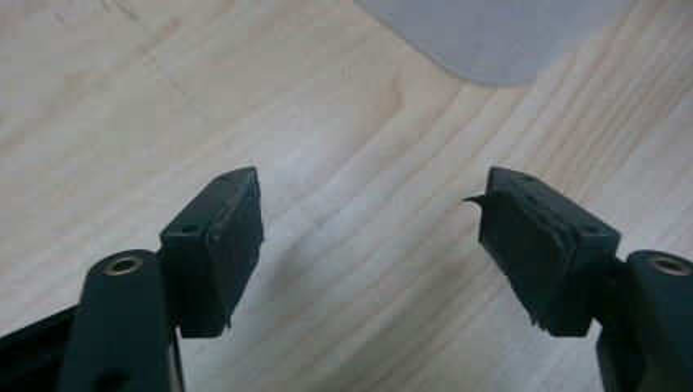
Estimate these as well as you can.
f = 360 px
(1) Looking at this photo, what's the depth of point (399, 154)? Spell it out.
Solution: thirteen centimetres
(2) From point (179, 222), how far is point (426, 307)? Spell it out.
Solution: seven centimetres
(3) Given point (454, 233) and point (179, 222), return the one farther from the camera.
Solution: point (454, 233)
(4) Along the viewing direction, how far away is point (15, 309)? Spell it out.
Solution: eleven centimetres
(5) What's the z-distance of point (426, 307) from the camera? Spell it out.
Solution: eleven centimetres
